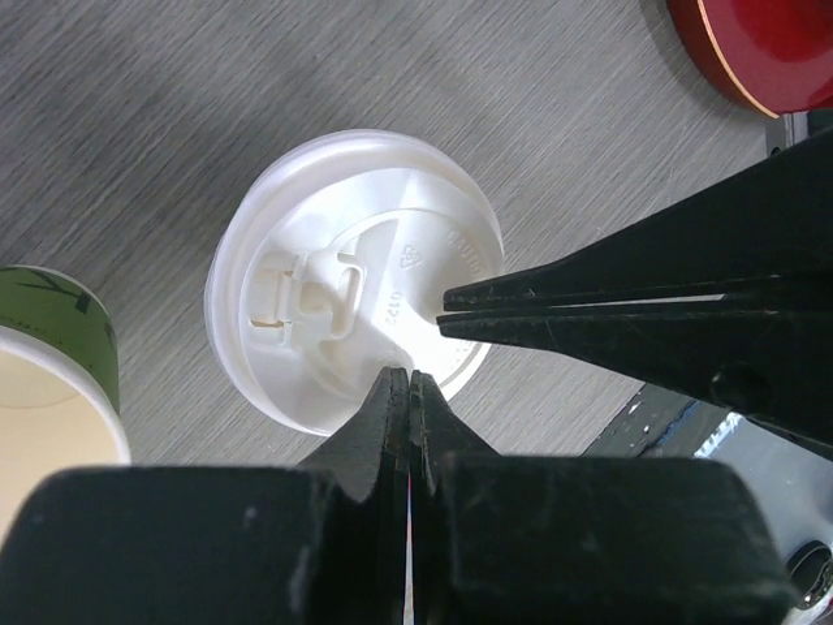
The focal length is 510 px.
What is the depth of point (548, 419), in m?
0.353
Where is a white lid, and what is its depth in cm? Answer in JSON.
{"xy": [345, 244], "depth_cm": 13.1}
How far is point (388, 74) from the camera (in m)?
0.237
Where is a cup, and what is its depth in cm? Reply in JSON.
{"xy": [59, 361], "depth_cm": 12.1}
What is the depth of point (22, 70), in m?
0.183
